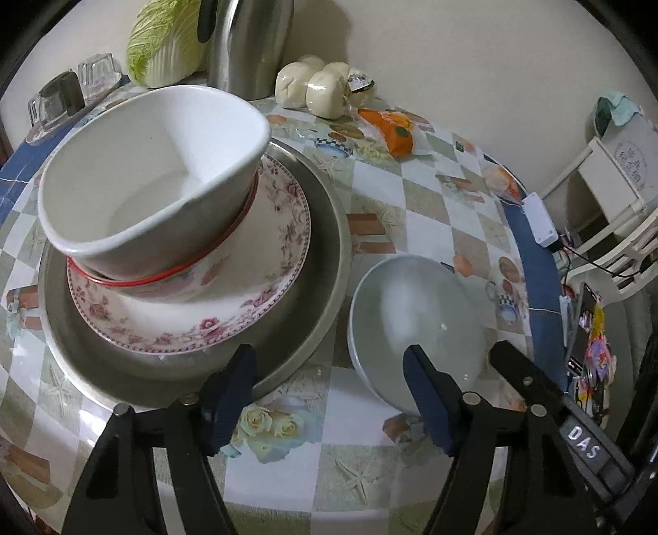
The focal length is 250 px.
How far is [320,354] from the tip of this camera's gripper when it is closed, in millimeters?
61

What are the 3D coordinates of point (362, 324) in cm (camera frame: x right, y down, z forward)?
(2.2, 2.6, 15.8)

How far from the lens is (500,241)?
31.4 cm

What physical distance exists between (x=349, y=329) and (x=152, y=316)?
0.398ft

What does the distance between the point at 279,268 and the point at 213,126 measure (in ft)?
0.325

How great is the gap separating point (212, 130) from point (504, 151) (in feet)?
2.032

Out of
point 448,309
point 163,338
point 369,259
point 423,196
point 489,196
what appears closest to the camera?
point 163,338

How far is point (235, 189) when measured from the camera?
3.38 inches

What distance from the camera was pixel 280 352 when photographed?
0.414 feet

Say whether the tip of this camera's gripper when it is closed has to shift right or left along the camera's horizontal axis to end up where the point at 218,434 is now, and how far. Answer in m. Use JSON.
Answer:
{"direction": "left", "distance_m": 0.035}

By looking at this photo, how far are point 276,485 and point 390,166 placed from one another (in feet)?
1.212

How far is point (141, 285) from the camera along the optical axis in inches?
3.17

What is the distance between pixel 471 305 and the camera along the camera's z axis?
0.181m

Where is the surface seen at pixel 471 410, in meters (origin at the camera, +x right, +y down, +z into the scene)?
(0.046, 0.041, 0.063)

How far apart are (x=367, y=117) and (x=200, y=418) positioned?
1.294 ft

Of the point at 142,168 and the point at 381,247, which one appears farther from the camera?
the point at 381,247

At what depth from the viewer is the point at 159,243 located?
0.069 meters

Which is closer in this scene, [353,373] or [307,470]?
[307,470]

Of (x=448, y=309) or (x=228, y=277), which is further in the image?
(x=448, y=309)

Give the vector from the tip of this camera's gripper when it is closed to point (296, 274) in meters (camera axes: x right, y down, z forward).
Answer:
(-0.018, -0.040, 0.013)

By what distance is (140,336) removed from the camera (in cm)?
11.0

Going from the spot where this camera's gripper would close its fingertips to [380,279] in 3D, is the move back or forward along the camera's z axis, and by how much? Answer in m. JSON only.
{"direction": "forward", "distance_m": 0.043}

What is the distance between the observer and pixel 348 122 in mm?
334

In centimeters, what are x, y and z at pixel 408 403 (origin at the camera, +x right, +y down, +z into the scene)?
(5.0, 7.4, 13.8)

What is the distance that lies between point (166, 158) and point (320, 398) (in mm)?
203

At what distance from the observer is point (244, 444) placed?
145 mm

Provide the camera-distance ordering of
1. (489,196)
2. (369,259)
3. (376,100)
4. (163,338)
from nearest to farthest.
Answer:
1. (163,338)
2. (369,259)
3. (489,196)
4. (376,100)
